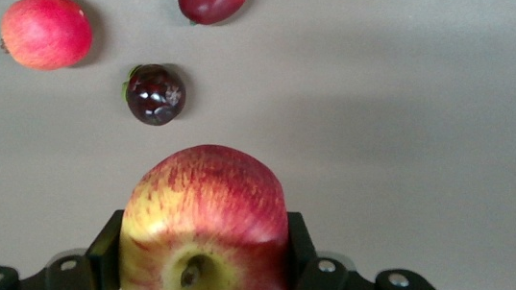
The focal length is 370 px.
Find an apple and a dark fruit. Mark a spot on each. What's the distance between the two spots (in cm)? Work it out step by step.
Apple: pixel (203, 243), depth: about 12.7 cm
Dark fruit: pixel (154, 89), depth: about 35.5 cm
Difference across the image: about 8.6 cm
Depth difference = 35.5 - 12.7 = 22.8 cm
Total distance = sqrt(difference across the image^2 + depth difference^2) = sqrt(8.6^2 + 22.8^2) = 24.4 cm
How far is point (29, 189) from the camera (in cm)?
44.4
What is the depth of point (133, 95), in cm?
35.9
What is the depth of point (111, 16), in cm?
39.4
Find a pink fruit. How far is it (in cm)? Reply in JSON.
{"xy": [47, 35], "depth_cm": 33.8}
